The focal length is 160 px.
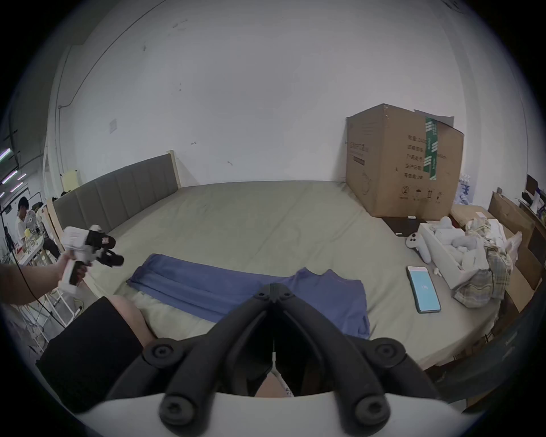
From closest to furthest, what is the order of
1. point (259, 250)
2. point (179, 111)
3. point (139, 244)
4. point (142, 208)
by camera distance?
point (259, 250) → point (139, 244) → point (142, 208) → point (179, 111)

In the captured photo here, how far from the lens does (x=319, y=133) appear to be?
106.3 centimetres

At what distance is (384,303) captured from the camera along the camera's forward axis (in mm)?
286

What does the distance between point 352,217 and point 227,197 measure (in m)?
0.725

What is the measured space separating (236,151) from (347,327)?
1.317 metres

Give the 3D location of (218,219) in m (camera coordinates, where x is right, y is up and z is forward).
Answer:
(-0.253, -0.002, 0.724)

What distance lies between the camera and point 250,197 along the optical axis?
3.133 ft

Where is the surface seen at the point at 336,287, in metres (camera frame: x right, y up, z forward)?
(0.148, -0.160, 0.336)

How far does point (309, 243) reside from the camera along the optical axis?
1.706 ft

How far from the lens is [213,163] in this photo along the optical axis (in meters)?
1.301

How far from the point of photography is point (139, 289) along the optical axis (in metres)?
0.343

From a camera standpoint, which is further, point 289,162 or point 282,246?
point 289,162

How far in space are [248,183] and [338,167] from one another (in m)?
0.721

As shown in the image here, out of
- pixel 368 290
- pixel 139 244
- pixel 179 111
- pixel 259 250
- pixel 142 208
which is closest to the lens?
pixel 368 290

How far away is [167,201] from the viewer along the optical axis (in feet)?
3.479

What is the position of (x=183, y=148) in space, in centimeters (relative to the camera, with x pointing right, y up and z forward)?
(-83.5, 65.5, 126.7)

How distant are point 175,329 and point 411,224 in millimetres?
922

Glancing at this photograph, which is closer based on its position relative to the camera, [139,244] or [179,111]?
[139,244]

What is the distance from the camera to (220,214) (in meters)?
0.768

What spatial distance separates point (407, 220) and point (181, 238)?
3.323ft

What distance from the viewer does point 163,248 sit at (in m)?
0.533

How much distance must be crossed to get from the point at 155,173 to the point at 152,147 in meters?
0.513

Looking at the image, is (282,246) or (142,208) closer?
(282,246)
